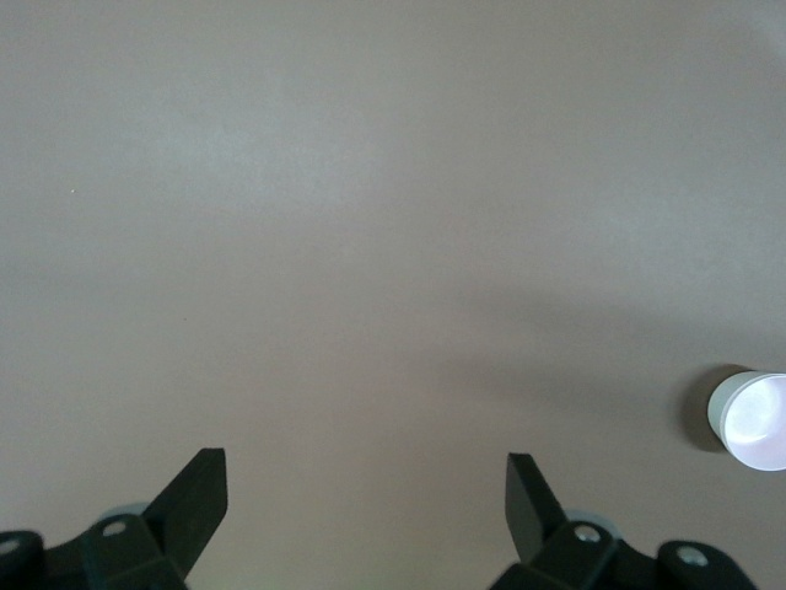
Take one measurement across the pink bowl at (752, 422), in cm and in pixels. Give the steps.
Real size ≈ 11.1 cm
Opposite edges: (746, 371), (746, 465)
Size in pixels = 465 - 371 = 94 px
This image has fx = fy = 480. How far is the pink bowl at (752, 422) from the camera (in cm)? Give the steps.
Depth = focal length × real size / size in pixels = 480 × 11.1 / 94 = 56.7 cm
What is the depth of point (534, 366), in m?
0.603
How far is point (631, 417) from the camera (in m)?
0.610
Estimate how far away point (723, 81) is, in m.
0.546
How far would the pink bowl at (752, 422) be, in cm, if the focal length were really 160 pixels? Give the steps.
Depth = focal length × real size / size in pixels = 160 × 11.1 / 94 = 18.9 cm
